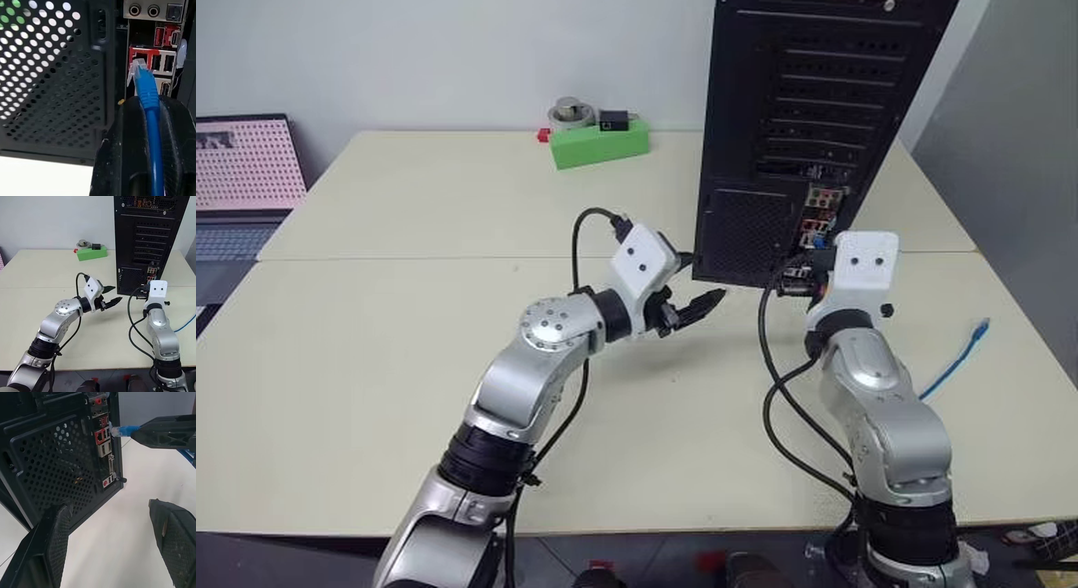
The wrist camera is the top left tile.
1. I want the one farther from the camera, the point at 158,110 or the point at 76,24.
The point at 76,24
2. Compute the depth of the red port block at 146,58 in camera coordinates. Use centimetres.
~16.0 cm
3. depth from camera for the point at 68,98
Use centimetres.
~19.1 cm
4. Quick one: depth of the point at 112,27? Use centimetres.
~14.6 cm
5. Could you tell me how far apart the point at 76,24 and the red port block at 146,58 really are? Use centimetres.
~5.4 cm
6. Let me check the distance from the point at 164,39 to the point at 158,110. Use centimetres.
~8.6 cm
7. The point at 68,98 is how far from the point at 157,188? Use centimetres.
~13.3 cm
